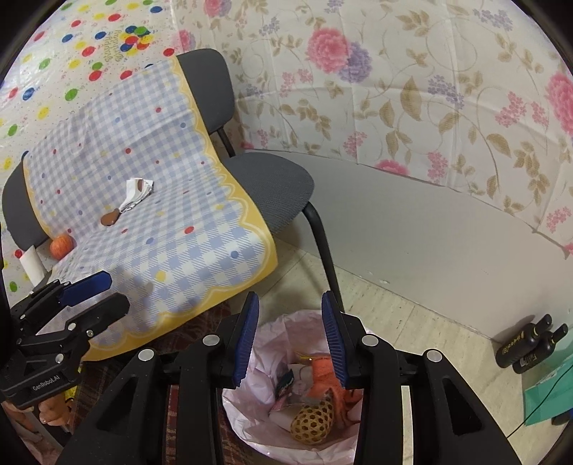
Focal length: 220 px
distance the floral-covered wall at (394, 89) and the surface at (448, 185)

approx. 21.9 centimetres

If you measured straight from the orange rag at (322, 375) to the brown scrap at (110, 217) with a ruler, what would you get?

approx. 60.5 centimetres

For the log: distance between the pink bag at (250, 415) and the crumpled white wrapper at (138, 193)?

approx. 55.9 centimetres

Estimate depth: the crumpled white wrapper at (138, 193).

approx. 46.2 centimetres

